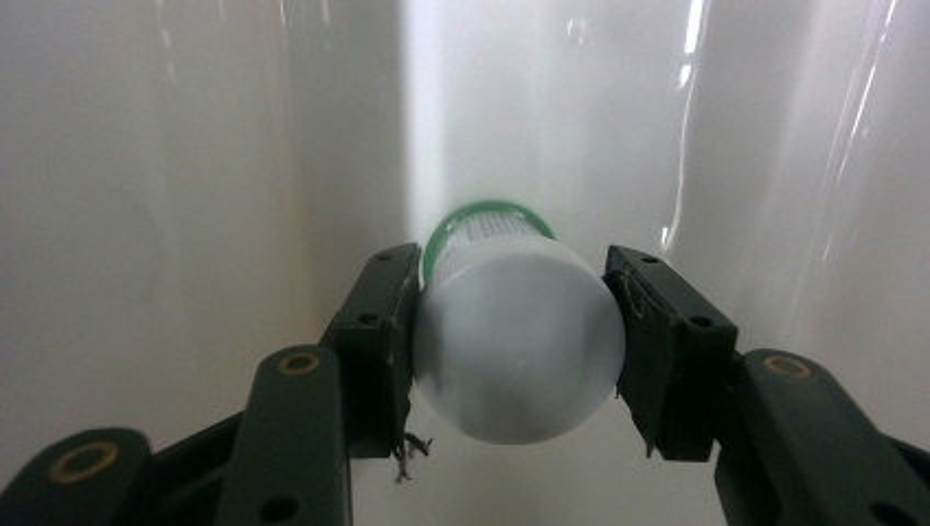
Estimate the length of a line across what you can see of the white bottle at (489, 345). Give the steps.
Actual span ≈ 3.8 cm
Edges: (432, 402), (578, 257)
Apparent span = √((578 - 432)² + (402 - 257)²) = 206 px
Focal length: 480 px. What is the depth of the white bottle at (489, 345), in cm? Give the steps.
Depth = focal length · actual span / apparent span = 480 · 3.8 / 206 = 8.9 cm
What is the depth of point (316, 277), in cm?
15.5
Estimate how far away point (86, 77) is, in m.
0.13
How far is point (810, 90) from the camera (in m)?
0.13
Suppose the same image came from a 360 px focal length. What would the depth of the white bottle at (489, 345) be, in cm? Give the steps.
Depth = focal length · actual span / apparent span = 360 · 3.8 / 206 = 6.6 cm
